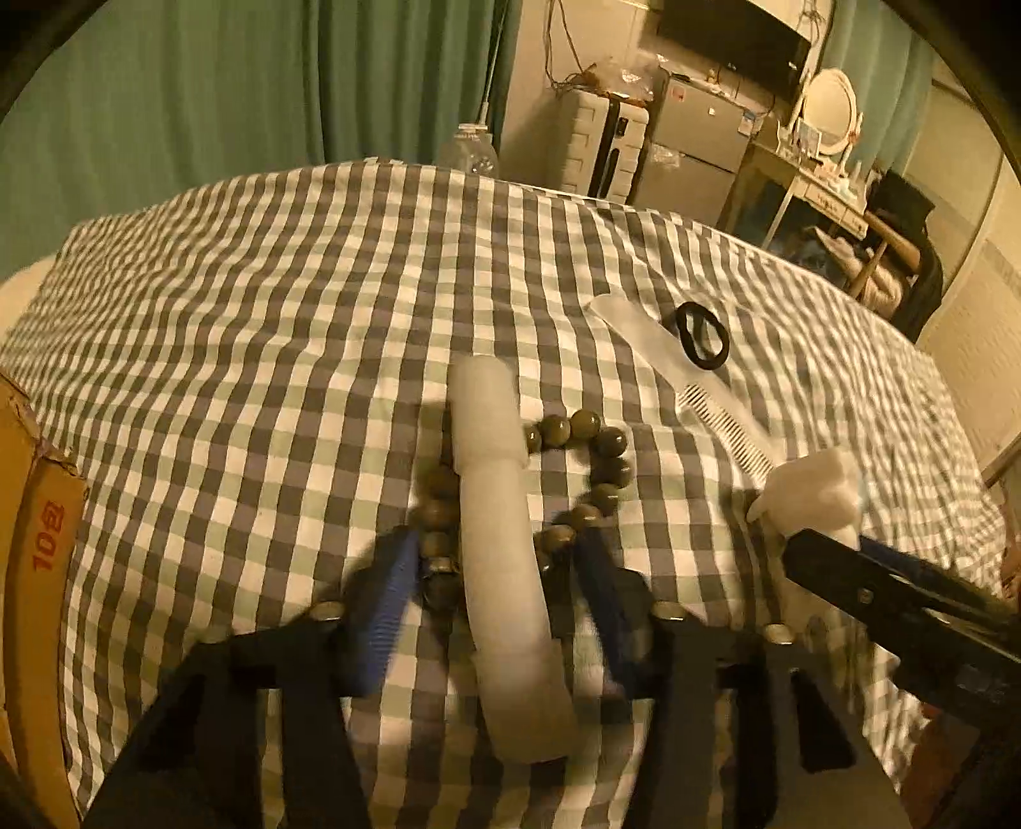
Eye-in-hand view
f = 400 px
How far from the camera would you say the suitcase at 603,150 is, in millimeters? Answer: ~1064 millimeters
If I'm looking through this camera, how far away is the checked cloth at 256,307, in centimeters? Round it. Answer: ~16 centimeters
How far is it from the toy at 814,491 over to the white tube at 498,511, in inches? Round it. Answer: ~4 inches
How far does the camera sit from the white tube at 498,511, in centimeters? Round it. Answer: ~11 centimeters
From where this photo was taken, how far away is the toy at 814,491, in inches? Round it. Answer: ~4 inches
